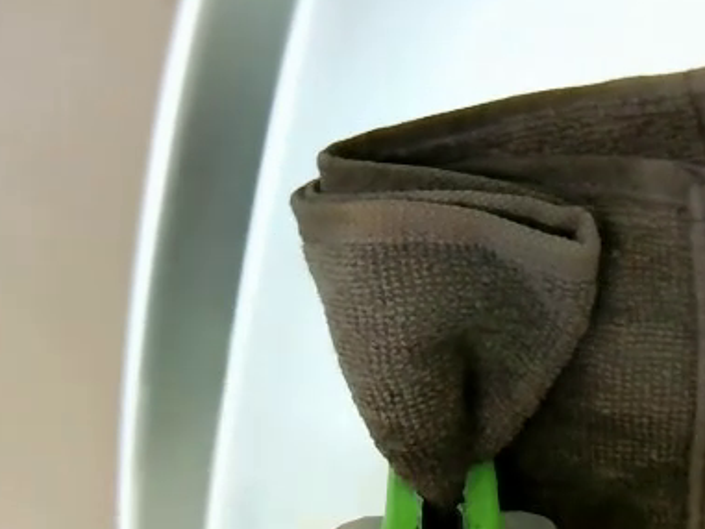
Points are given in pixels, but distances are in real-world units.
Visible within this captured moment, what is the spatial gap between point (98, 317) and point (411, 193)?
0.415ft

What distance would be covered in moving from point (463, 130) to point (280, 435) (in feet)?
0.313

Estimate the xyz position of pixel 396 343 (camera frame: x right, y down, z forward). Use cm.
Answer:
(0.8, 1.4, 11.6)

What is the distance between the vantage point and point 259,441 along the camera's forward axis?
180 mm

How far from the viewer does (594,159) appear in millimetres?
120

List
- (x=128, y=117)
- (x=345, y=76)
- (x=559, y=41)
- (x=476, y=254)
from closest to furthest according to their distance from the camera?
(x=476, y=254) → (x=559, y=41) → (x=345, y=76) → (x=128, y=117)

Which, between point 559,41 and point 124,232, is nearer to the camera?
point 559,41

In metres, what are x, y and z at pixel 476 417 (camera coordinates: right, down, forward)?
(0.022, 0.028, 0.120)

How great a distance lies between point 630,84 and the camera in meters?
0.117

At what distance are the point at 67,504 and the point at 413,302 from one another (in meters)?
0.181

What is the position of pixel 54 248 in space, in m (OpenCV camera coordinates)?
(-0.098, -0.005, 0.208)

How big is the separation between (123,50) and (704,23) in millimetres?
157

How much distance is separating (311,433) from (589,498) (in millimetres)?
76

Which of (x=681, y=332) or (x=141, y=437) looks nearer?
(x=681, y=332)

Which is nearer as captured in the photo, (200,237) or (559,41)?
(559,41)

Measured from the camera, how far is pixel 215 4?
0.494 ft

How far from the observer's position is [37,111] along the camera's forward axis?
205mm

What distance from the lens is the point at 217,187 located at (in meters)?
0.168

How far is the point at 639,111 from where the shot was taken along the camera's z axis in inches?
4.53

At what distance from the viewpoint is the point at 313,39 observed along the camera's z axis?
15.9cm

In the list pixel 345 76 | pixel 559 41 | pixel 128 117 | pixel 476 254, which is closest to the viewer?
pixel 476 254

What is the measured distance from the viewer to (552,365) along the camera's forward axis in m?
0.118
